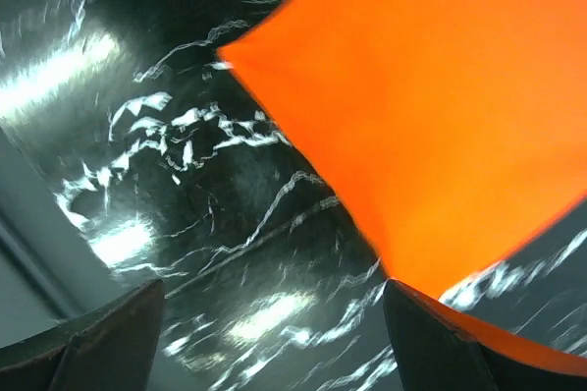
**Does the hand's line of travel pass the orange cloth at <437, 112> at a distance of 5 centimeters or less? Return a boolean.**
False

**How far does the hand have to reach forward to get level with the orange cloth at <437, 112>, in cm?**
11.7 centimeters.

